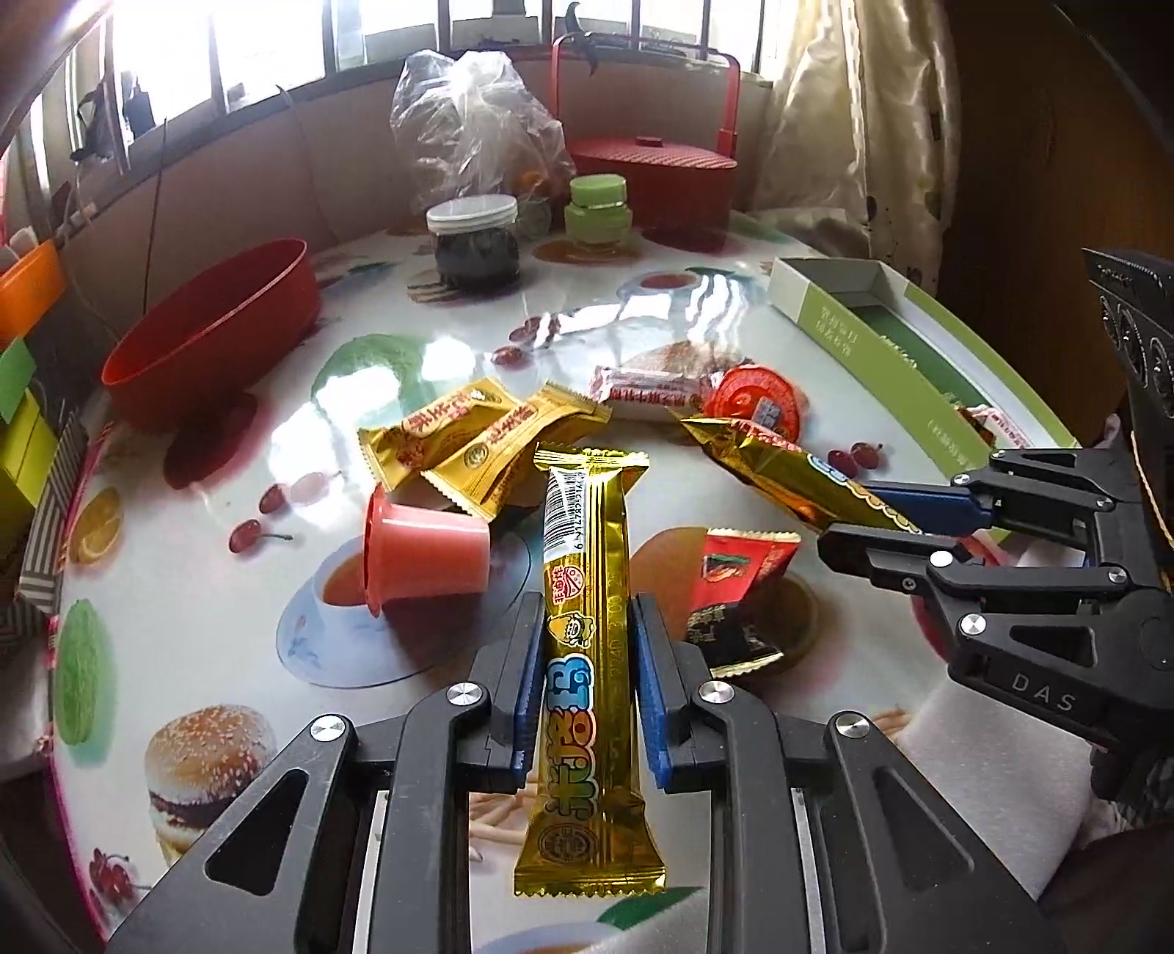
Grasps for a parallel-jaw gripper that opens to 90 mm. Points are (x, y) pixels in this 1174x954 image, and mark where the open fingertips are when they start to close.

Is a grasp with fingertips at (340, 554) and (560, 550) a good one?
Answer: Yes

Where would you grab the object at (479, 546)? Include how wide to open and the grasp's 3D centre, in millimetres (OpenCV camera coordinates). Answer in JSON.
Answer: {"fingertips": [[351, 619], [521, 528]], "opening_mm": 70, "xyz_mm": [-51, 28, 149]}

